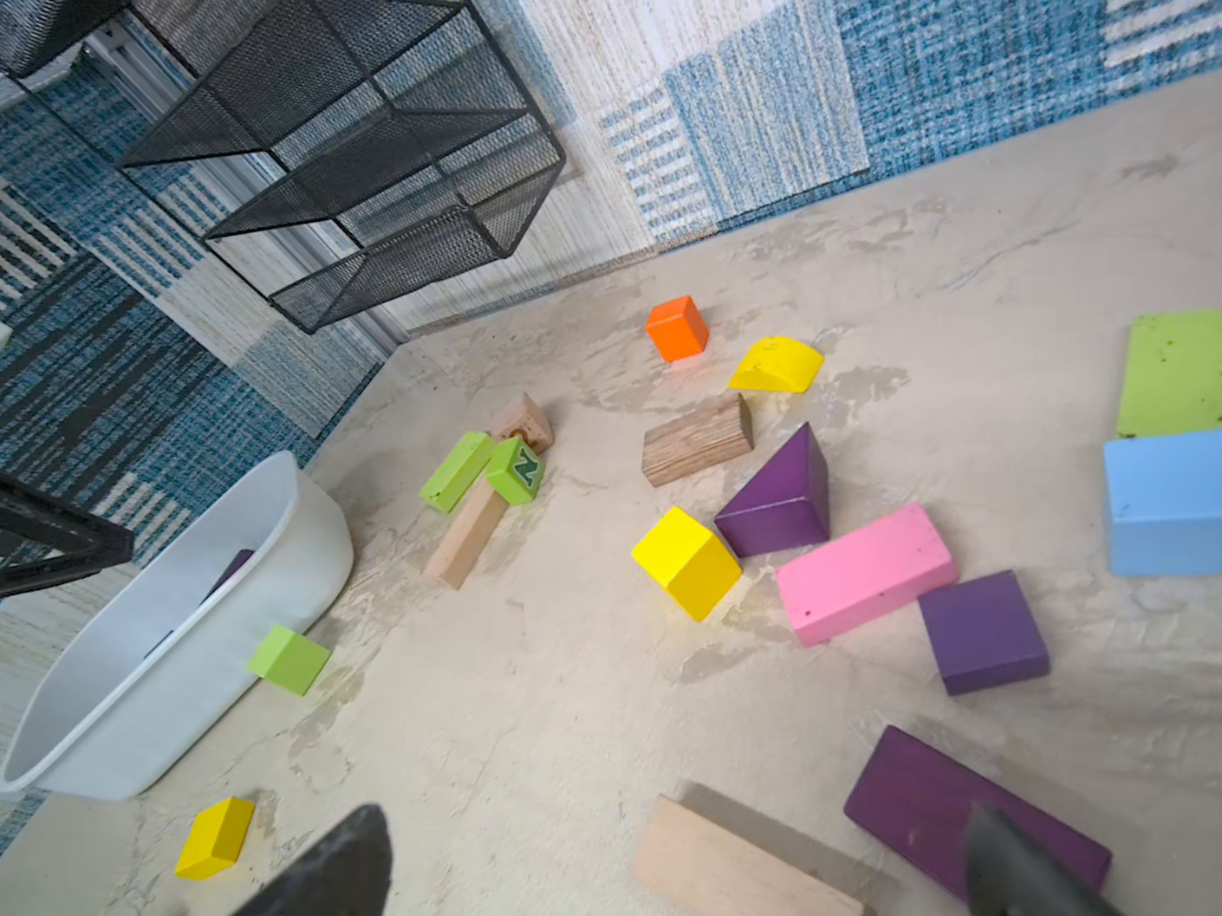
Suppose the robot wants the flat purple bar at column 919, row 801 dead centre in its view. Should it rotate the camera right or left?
Right.

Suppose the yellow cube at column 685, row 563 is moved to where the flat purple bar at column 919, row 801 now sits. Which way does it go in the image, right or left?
Right.

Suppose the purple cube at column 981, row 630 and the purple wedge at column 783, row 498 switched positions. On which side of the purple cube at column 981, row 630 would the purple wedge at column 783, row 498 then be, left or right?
Right.

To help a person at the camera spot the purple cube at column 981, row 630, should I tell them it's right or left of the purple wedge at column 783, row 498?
Right.

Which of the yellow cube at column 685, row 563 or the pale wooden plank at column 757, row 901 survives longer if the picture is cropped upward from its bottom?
The yellow cube.

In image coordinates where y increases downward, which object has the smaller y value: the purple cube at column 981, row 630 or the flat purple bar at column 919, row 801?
The purple cube.

